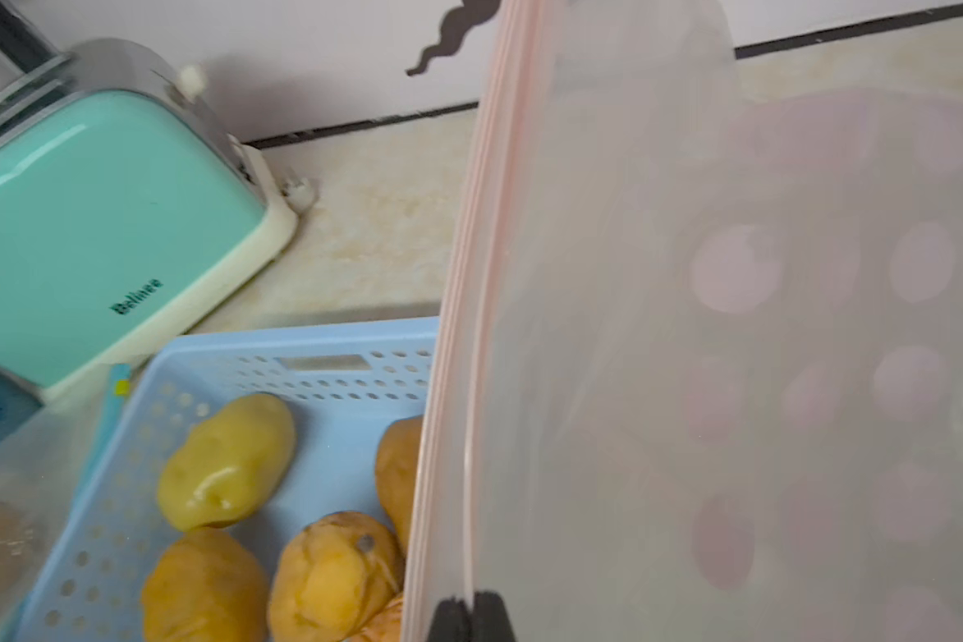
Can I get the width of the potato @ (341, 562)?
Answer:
approximately 0.05 metres
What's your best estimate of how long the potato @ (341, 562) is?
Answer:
approximately 0.07 metres
